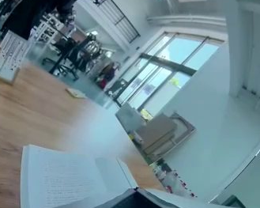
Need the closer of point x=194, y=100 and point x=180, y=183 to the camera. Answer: Point x=180, y=183.
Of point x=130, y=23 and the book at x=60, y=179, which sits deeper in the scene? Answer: Point x=130, y=23.
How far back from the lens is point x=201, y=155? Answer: 2.07 m.
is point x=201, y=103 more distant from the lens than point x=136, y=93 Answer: No.
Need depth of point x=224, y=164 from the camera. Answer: 1.73 m.
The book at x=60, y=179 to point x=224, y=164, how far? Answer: 2.67 m.
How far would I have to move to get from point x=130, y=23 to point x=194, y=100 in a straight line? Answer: 5.01 m.
